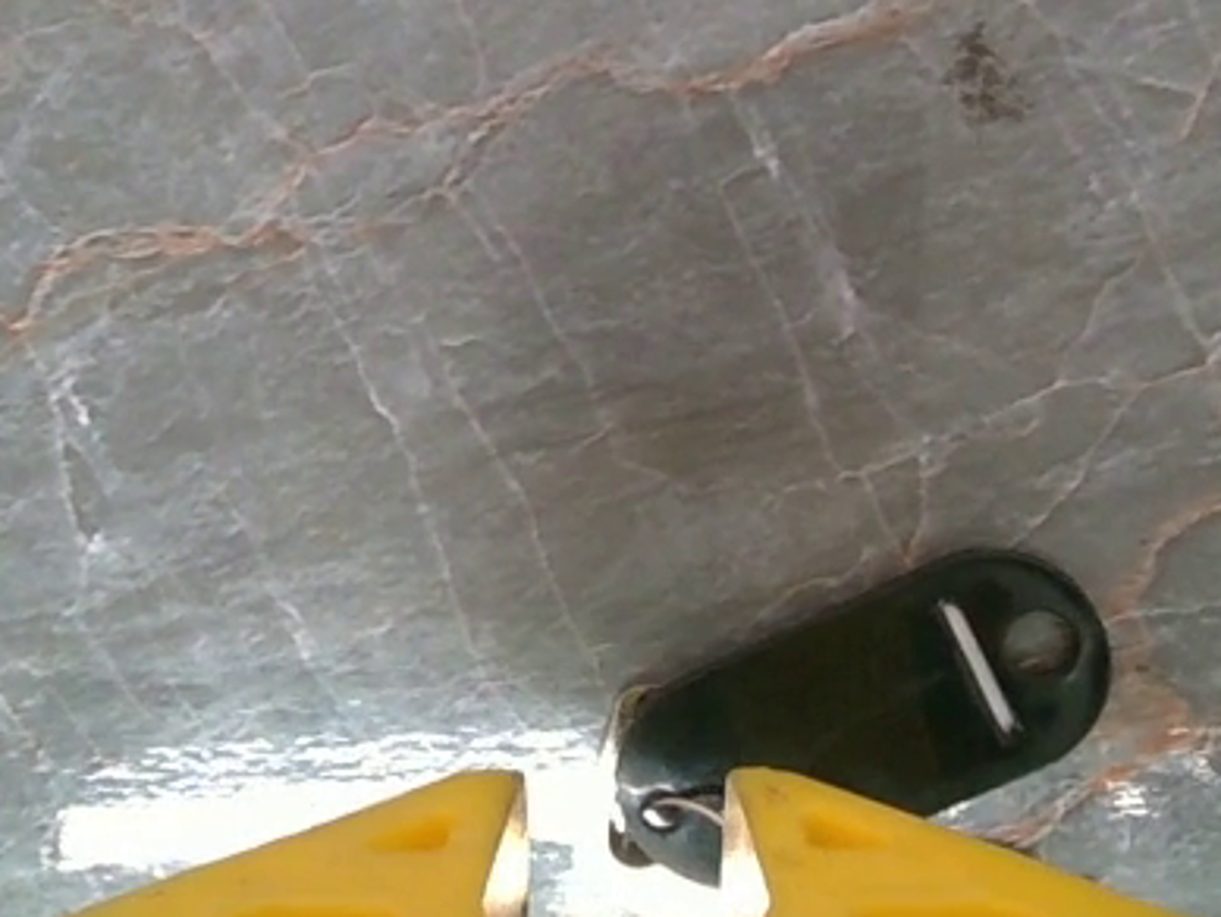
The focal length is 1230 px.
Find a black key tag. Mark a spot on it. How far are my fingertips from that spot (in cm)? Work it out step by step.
Where the fingertips would meet: pixel (629, 825), depth ≈ 9.3 cm
Black key tag: pixel (943, 686), depth ≈ 11.3 cm
Forward = object depth − fingertip depth = 11.3 − 9.3 = 2.0 cm
Right of the fingertips ≈ 2.9 cm
Down from the fingertips ≈ -0.5 cm
Straight-line distance = √(forward² + right² + down²) = √(2.0² + 2.9² + (-0.5)²) = 3.6 cm
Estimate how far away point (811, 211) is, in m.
0.112
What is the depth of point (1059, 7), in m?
0.107
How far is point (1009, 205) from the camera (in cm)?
11.0
